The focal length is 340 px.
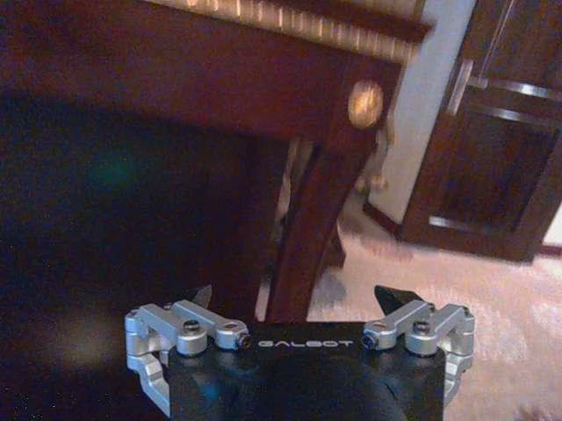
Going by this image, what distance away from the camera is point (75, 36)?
0.319 m

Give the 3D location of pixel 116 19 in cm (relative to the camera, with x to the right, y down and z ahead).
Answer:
(-15.1, -18.1, 31.9)

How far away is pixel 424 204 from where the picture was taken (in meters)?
1.907

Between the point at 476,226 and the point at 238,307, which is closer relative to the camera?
the point at 238,307

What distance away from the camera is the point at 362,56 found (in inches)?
14.64

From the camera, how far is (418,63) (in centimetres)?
197.5

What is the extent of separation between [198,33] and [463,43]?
1.775 metres

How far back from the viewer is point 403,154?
2054 mm

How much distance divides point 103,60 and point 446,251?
6.743 ft

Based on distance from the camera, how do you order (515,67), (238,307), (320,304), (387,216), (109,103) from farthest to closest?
(387,216) → (515,67) → (320,304) → (238,307) → (109,103)

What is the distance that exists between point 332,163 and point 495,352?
45.06 inches

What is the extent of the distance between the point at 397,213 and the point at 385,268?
512mm

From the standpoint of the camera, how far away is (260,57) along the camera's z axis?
354mm

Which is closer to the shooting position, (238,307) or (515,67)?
(238,307)

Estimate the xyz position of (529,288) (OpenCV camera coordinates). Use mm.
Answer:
(1278, 384, 1731)

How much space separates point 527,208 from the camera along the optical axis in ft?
6.262

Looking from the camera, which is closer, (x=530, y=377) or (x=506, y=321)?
(x=530, y=377)

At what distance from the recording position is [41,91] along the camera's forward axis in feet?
1.096

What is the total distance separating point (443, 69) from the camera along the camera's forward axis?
1.786 m

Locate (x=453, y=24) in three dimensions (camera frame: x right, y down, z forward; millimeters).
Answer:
(910, -978, 1762)

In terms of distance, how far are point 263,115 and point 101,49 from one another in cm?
17.0

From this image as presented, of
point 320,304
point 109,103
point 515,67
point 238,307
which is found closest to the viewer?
point 109,103

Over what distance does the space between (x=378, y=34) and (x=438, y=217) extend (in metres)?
1.771
